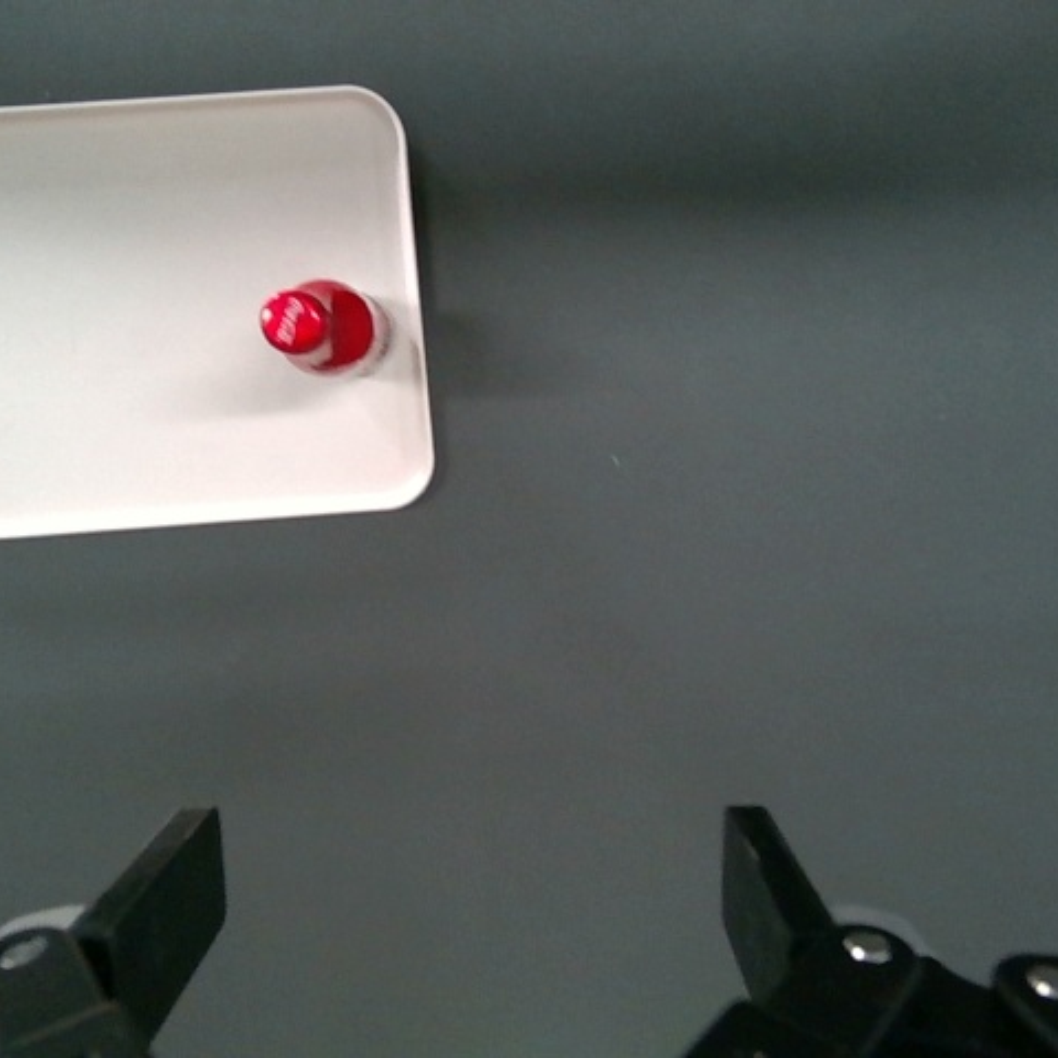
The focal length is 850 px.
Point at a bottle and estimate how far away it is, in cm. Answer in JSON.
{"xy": [318, 331], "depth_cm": 38.5}
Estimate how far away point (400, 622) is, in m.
0.60
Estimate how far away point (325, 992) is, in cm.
65.0
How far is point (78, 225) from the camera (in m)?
0.54
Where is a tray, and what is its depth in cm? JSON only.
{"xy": [69, 307], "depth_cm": 54.5}
